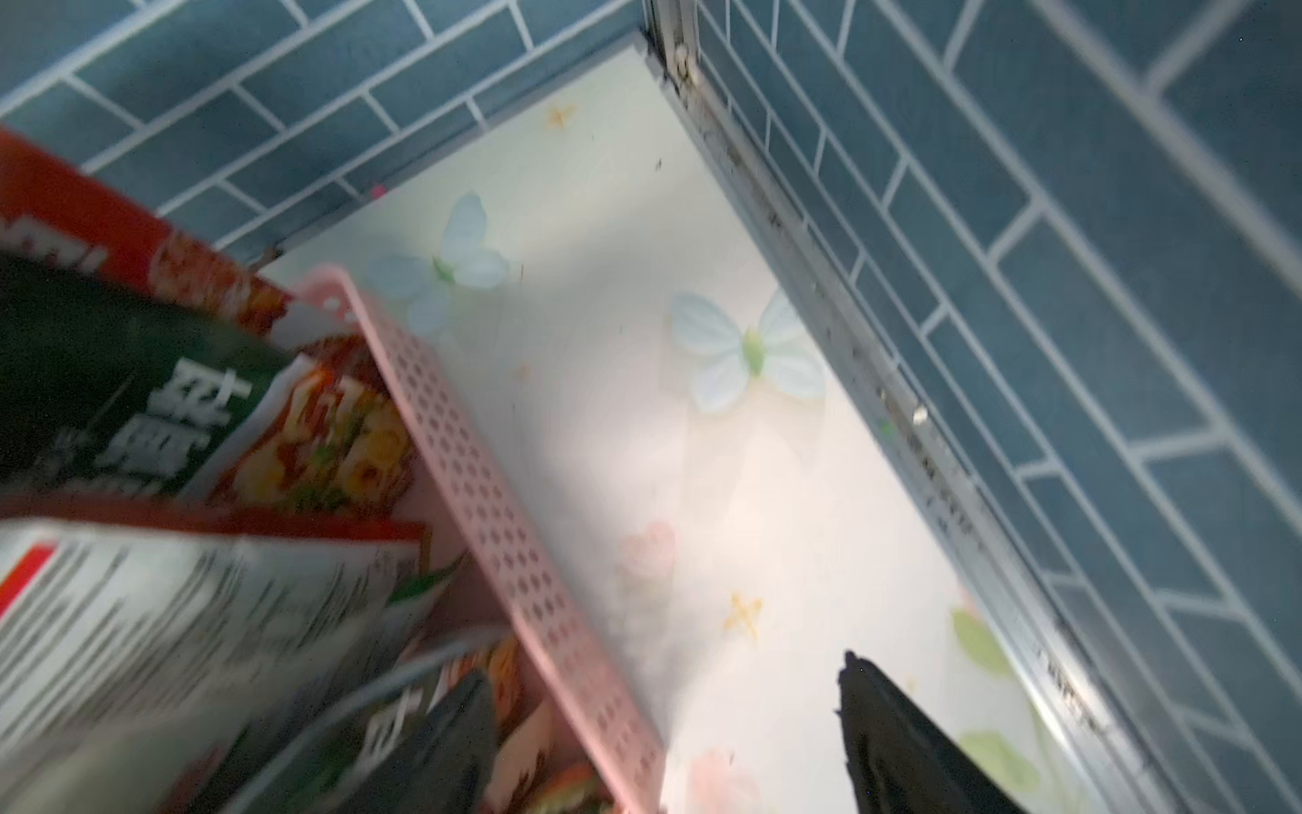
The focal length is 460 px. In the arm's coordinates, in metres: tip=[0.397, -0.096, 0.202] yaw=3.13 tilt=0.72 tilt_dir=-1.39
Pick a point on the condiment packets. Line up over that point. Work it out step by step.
Condiment packets: pixel (177, 395)
Spot straight below the gripper: (709, 589)
Offset right in the picture ≈ -0.192 m
Offset up in the picture ≈ 0.075 m
Picture right, in the arm's axes = (cos(yaw), sin(yaw)) = (cos(3.13), sin(3.13)) = (-1.000, 0.012)
Picture up, in the arm's axes = (-sin(yaw), cos(yaw)) = (-0.012, -1.000)
Move = offset right × picture right + offset up × picture up = -0.192 × (-1.000, 0.012) + 0.075 × (-0.012, -1.000) = (0.191, -0.077) m
Target = tip + move = (0.397, -0.096) + (0.191, -0.077) = (0.588, -0.173) m
Length of the move = √(0.191² + (-0.077)²) = 0.206 m
Already lined up (within 0.02 m)? 0.206 ≥ 0.02, so no
